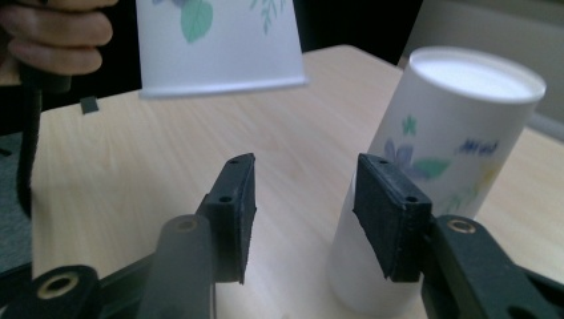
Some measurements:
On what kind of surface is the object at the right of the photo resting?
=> It is resting on a light-coloured tabletop with a wood-like finish.
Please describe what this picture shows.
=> The picture shows a black gripper near a white cup with a floral pattern on a light table, with a second similar cup and part of a person's hand visible at the upper left.
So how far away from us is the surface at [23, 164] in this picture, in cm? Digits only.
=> 27.2
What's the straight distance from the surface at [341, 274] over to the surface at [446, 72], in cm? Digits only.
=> 15.2
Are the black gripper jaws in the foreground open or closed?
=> The jaws are open.
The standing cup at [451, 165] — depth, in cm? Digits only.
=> 12.3
